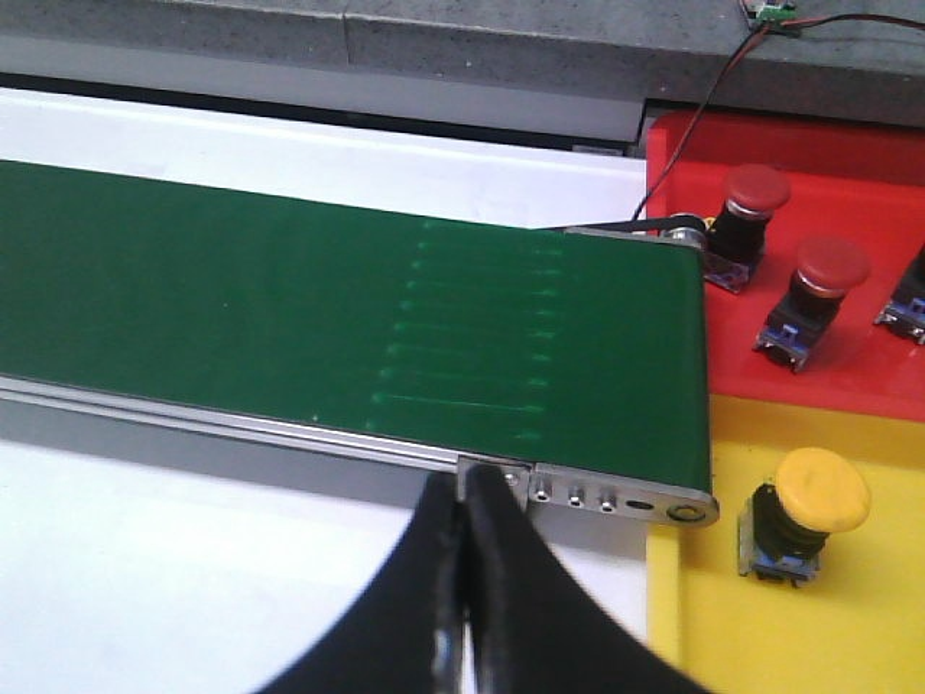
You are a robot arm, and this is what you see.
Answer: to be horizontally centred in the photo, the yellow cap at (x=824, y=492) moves left.
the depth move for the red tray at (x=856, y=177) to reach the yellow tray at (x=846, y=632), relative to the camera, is closer
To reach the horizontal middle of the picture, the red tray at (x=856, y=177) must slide left.
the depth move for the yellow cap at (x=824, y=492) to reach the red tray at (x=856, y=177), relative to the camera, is farther
